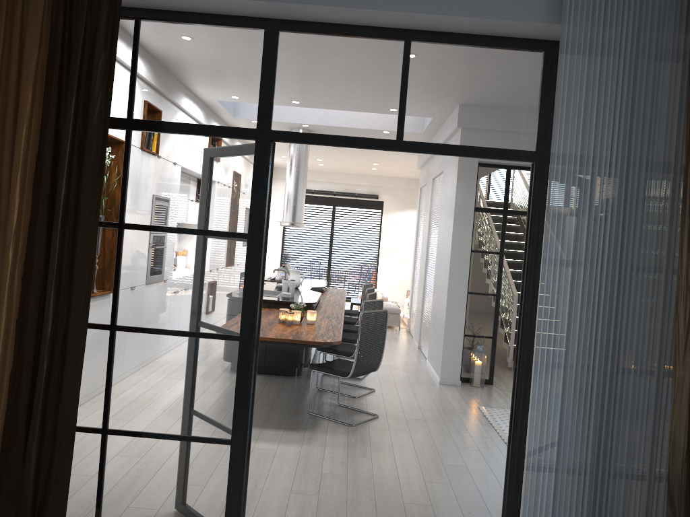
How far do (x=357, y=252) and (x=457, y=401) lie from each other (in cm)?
966

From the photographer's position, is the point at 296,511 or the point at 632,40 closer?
the point at 632,40

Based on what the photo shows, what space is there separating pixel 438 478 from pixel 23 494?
2.70 meters

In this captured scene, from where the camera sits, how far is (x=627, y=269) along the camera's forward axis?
2695 millimetres

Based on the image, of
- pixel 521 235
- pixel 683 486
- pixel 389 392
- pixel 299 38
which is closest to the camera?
pixel 683 486

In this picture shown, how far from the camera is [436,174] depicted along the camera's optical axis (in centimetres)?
895

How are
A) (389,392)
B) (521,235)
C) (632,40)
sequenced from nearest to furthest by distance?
(632,40), (389,392), (521,235)

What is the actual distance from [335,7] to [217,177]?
990 mm

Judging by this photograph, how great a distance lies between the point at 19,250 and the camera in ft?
8.86

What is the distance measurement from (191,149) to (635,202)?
212 cm

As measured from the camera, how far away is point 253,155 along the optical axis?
2.98 meters

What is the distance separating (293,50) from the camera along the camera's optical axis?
298 cm

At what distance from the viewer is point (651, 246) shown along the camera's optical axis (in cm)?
271

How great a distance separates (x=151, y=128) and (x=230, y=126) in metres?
0.39

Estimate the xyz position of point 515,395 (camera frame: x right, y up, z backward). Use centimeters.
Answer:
(85, -76, -297)

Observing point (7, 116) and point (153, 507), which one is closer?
point (7, 116)

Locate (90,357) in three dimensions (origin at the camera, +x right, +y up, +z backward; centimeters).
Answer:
(-128, -57, -300)

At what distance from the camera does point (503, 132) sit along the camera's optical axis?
297 cm

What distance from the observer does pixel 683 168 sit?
269 centimetres

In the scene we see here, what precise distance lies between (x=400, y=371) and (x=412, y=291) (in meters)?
3.62

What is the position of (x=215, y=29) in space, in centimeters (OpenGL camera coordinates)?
(-64, 107, -298)

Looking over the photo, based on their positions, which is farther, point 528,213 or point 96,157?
point 528,213

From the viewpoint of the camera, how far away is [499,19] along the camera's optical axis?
275cm
